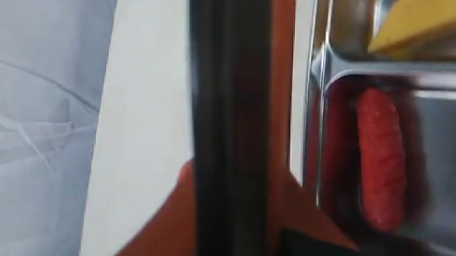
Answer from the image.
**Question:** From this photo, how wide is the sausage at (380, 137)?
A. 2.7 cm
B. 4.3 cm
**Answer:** A.

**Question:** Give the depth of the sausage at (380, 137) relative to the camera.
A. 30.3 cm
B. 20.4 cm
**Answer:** A.

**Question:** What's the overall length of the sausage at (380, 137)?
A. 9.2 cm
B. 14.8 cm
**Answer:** A.

